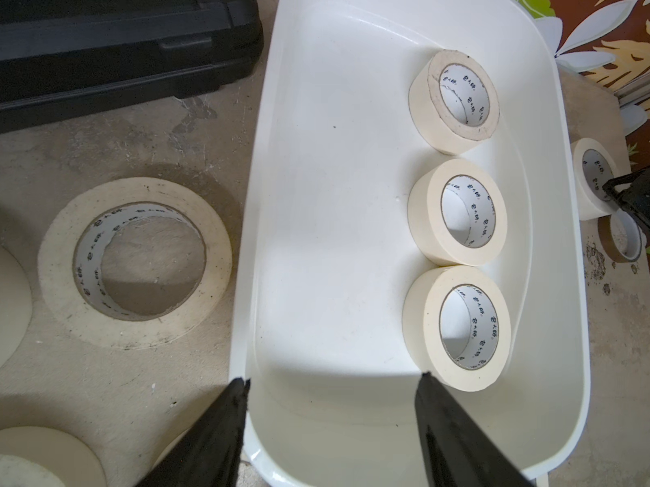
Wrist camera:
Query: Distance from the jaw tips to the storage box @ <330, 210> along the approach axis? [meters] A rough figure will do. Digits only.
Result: 0.21
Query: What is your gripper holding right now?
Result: Nothing
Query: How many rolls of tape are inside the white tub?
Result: There are three rolls of tape inside the white tub.
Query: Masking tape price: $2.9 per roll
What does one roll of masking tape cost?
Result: $2.9 per roll
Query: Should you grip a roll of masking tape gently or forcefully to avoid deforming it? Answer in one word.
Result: Gently
